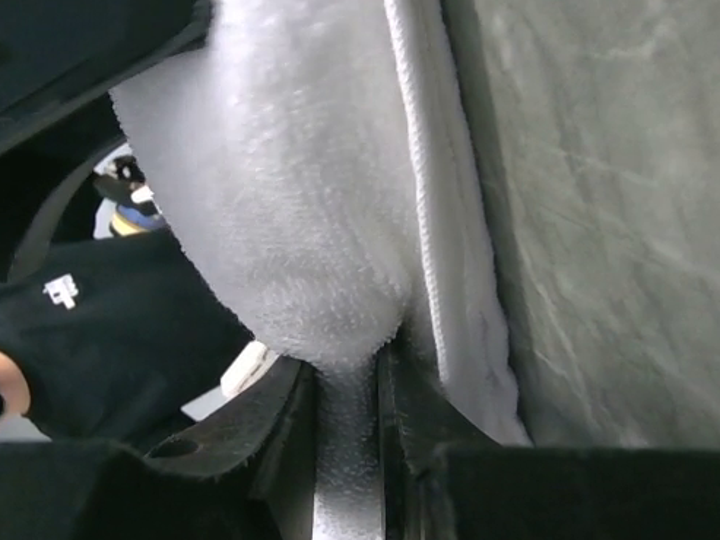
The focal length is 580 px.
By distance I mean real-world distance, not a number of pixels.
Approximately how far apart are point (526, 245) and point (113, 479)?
6.7cm

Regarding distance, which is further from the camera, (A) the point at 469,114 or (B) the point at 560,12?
(A) the point at 469,114

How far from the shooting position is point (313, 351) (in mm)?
113

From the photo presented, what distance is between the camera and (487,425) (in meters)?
0.118

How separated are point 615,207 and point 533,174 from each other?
0.018 m

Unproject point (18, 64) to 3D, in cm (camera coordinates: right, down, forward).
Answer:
(-5.4, -3.2, 9.1)

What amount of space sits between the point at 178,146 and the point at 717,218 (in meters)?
0.089

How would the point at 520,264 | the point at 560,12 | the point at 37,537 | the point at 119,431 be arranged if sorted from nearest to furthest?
the point at 37,537 < the point at 560,12 < the point at 520,264 < the point at 119,431

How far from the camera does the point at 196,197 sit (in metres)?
0.110

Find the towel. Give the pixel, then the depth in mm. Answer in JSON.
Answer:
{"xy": [289, 187], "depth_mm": 100}

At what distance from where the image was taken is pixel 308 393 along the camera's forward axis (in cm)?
10.8

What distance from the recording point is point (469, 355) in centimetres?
11.0

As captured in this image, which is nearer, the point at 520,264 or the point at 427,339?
the point at 520,264

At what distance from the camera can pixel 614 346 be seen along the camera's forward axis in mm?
68

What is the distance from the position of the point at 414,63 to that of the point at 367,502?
0.296 feet

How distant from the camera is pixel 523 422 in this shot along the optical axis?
0.415 feet

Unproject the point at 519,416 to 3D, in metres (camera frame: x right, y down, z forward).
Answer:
(0.035, 0.032, 0.126)

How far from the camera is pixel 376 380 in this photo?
0.385 ft
